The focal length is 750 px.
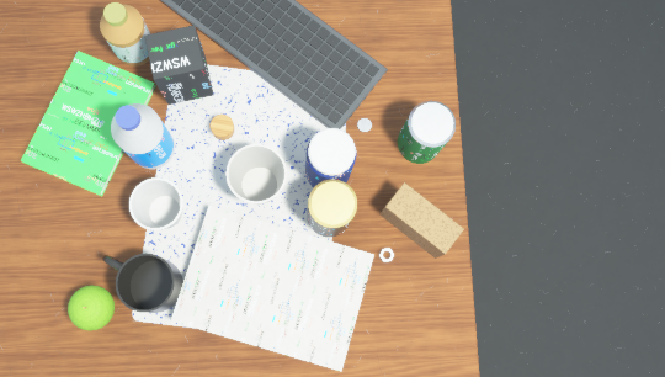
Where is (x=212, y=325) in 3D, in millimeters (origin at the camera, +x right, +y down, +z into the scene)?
(-168, 192, 1055)

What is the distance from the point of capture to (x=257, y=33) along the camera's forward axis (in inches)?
45.18

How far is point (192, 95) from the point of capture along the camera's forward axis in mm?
1121

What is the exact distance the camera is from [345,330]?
1.063 meters

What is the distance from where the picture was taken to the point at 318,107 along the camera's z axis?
113.5 centimetres

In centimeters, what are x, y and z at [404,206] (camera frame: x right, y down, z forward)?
(10.1, 2.5, 105.1)

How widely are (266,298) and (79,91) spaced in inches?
16.47

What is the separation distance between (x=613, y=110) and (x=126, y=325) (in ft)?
5.258

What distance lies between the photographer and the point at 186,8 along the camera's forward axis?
1.149 metres

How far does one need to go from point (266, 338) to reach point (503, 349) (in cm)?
113.9

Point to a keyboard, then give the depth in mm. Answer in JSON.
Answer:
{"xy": [253, 20], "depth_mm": 1151}

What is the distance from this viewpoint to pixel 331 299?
42.10 inches

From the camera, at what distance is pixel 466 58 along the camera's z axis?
2165 millimetres

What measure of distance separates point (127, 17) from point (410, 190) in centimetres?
46.0

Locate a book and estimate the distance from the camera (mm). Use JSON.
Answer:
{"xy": [274, 288], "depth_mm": 1068}

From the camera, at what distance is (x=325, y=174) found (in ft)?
3.280

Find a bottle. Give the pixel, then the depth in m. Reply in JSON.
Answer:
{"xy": [143, 136], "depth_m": 0.986}

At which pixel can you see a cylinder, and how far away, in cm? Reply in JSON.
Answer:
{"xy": [222, 127], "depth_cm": 111.3}
